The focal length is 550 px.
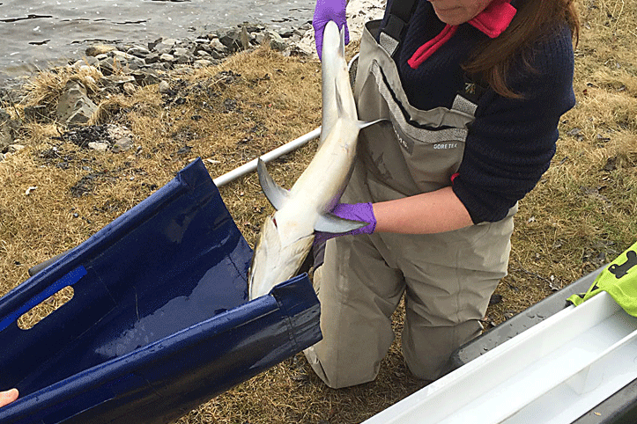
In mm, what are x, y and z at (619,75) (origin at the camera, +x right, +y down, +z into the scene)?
(2726, -1241, 5054)

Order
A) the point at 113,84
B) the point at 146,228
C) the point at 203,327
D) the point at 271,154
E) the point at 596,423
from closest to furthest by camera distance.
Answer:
the point at 203,327 → the point at 596,423 → the point at 146,228 → the point at 271,154 → the point at 113,84

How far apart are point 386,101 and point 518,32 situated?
2.00 ft

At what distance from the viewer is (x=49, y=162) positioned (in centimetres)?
406

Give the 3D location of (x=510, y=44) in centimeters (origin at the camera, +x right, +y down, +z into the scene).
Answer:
(58, -51, 168)

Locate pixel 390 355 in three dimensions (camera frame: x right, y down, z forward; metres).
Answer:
(0.38, 0.75, 2.92)

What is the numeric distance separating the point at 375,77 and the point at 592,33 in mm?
4649

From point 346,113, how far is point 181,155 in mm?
2376

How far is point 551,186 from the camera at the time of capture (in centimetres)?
386

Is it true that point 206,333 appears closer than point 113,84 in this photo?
Yes

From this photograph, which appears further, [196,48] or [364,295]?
[196,48]

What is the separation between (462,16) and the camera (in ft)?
5.63

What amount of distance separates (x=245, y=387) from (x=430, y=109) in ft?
5.18

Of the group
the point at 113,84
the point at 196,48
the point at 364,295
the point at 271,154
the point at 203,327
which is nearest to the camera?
the point at 203,327

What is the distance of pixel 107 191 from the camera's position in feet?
12.3

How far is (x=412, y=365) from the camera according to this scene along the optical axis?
2.70 meters

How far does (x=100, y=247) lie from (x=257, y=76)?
352cm

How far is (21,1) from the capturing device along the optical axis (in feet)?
33.9

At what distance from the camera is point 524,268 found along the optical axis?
3.35 meters

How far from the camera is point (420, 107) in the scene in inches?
81.4

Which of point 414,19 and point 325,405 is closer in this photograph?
point 414,19

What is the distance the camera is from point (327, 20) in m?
2.39

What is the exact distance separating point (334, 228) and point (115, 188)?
2.45 meters
